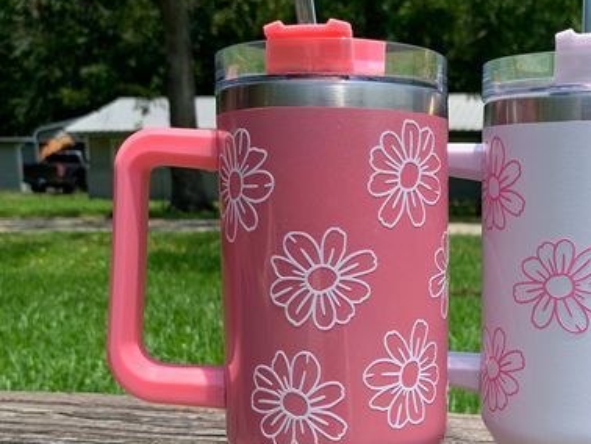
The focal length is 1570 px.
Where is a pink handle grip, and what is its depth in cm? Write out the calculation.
Location: (136, 269)
Edge pixels: (149, 132), (152, 401)
Span in pixels = sqrt((152 - 149)^2 + (401 - 132)^2) = 269 px
Physical span ≈ 11.8 cm
Depth = focal length * physical span / span in pixels = 1570 * 11.8 / 269 = 68.9 cm
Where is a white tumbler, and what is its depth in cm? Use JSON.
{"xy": [587, 321], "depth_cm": 67.5}
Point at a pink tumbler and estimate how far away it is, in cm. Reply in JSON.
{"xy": [319, 327], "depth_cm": 64.6}
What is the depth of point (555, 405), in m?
0.68
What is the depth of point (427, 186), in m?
0.66
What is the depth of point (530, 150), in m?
0.67
